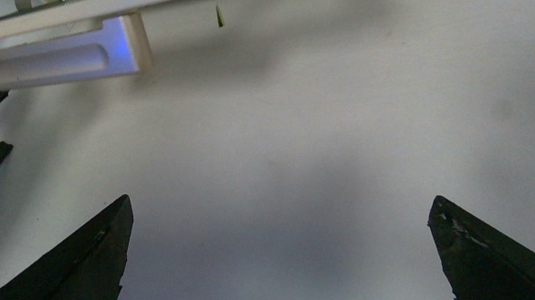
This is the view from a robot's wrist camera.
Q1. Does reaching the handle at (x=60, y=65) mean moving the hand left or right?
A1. Left.

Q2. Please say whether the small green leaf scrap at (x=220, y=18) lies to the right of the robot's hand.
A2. No.

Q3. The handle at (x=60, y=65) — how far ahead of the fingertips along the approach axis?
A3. ~11.6 cm.

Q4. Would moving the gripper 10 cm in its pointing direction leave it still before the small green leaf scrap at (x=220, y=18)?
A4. Yes.

